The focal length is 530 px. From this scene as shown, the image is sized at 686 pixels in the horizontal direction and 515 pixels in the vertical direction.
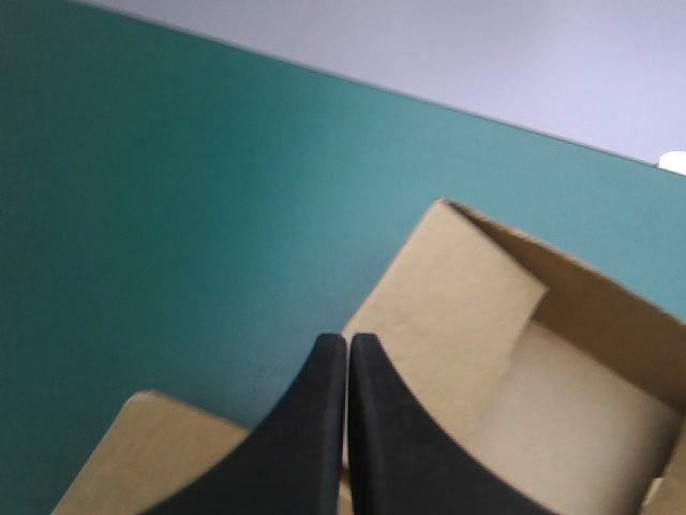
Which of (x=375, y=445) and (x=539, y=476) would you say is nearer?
(x=375, y=445)

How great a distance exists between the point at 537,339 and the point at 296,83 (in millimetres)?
337

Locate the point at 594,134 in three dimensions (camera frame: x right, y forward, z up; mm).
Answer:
(245, 519, 95)

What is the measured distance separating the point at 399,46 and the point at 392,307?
36.3 cm

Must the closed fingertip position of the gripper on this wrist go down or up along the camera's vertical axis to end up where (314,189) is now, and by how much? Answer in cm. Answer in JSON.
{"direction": "up", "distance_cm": 7.2}

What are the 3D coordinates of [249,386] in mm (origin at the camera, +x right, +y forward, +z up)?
(-73, 417, -121)

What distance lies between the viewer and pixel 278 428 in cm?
8.0

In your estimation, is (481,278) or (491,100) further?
(491,100)

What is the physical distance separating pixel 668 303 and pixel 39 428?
1.672 ft

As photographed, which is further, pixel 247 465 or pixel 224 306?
pixel 224 306

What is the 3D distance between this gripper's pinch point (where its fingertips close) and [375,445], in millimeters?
47

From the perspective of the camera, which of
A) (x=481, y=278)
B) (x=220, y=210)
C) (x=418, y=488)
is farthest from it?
(x=220, y=210)

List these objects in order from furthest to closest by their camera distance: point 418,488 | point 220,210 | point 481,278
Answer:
1. point 220,210
2. point 481,278
3. point 418,488

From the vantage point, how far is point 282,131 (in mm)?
522

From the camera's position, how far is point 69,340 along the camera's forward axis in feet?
1.422

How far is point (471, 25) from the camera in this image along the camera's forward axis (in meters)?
0.586

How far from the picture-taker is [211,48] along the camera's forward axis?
0.565m

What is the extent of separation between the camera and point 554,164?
1.647ft

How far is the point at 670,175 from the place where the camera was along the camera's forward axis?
0.497 m

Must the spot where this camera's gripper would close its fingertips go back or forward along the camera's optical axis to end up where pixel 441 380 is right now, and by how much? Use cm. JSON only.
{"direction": "forward", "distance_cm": 18.9}

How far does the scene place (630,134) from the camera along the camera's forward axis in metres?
0.519

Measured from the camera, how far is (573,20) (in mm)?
588

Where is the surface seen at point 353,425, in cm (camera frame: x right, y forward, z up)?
(0.2, 10.1, -3.7)

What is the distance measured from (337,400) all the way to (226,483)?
0.029m

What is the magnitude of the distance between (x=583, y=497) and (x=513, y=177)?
267 millimetres

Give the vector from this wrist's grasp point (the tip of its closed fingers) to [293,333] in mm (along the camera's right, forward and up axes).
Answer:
(-41, 312, -50)

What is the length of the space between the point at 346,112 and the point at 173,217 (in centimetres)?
19.8
